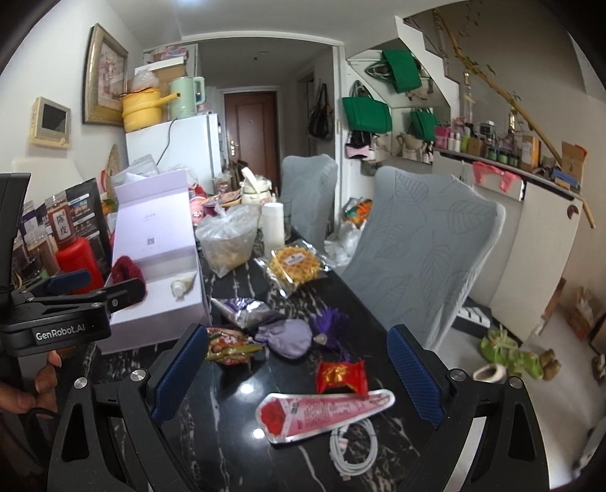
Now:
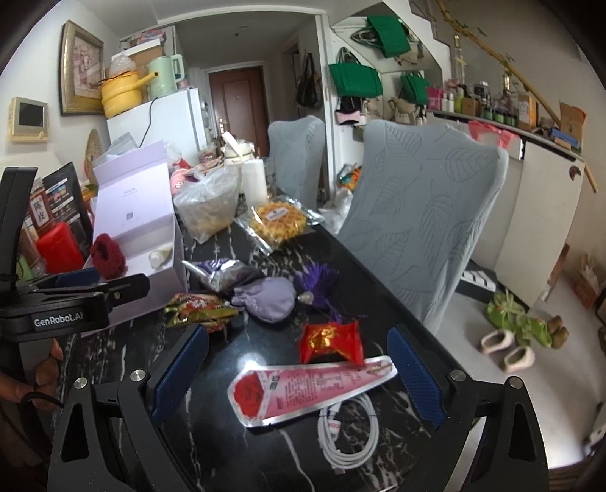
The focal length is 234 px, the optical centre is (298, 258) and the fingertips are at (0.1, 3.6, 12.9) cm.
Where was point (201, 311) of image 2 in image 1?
[232, 346]
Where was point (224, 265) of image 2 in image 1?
[250, 306]
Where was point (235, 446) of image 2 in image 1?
[260, 459]
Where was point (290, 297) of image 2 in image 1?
[307, 338]
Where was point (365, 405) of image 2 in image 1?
[367, 427]
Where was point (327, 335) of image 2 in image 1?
[340, 372]
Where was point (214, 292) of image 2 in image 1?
[238, 328]
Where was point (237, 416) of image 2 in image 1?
[264, 435]
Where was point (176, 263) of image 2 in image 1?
[203, 298]
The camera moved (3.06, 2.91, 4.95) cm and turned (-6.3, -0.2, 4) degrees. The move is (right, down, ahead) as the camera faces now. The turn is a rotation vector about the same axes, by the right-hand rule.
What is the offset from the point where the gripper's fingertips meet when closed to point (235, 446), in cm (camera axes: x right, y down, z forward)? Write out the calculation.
Match in image 1: (260, 459)
Lens distortion: too large to triangulate
Estimated depth ~ 15.1 cm
Right of the camera ~ -5.6 cm
Down from the camera ~ 16.6 cm
Offset = (right, down, depth) - fingertips = (-5.6, 16.6, 15.1) - (0.1, 3.6, 12.9) = (-5.7, 13.0, 2.2) cm
If I closed now, would that point be between the fingertips? no
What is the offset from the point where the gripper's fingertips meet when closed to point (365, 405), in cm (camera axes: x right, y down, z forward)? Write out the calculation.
Match in image 1: (367, 427)
Lens distortion: too large to triangulate
Estimated depth ~ 17.1 cm
Right of the camera ~ 6.0 cm
Down from the camera ~ 13.1 cm
Offset = (right, down, depth) - fingertips = (6.0, 13.1, 17.1) - (0.1, 3.6, 12.9) = (5.9, 9.5, 4.2) cm
If I closed now, would that point be between the fingertips? no
